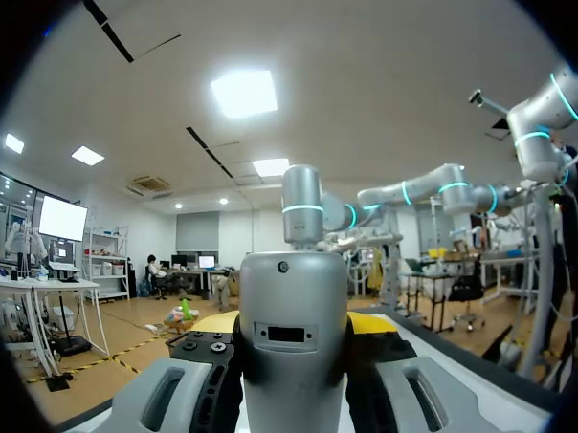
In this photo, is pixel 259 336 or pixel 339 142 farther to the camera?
pixel 339 142

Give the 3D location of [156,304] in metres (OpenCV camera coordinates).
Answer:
(-2.856, 1.821, 3.347)

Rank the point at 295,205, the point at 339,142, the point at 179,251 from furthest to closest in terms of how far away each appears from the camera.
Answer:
the point at 179,251, the point at 339,142, the point at 295,205

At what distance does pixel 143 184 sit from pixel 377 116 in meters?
4.487

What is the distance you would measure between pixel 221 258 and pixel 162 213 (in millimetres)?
2364

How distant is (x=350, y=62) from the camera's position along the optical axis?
4.608ft

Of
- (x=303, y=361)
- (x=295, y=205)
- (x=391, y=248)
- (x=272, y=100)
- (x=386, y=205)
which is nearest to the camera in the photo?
(x=303, y=361)

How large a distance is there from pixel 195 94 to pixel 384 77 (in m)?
1.922

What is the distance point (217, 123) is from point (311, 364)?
8.679 feet

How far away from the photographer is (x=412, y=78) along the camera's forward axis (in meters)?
1.426

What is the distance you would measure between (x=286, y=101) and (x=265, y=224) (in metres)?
3.559

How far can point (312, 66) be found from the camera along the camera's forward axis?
1.493m

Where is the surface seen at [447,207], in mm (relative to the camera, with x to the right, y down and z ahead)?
(567, -39, 567)

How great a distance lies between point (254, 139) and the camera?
266.4 centimetres

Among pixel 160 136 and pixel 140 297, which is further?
pixel 140 297

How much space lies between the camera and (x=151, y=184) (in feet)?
11.921

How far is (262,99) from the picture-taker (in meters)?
1.862

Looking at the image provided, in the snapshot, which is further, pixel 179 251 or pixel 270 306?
pixel 179 251

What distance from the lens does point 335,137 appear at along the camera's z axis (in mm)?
2648

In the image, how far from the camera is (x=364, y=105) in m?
1.973

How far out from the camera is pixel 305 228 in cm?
45.6

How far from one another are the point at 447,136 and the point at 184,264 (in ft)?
22.038

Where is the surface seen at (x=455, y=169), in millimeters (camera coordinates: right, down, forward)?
(593, -180, 535)
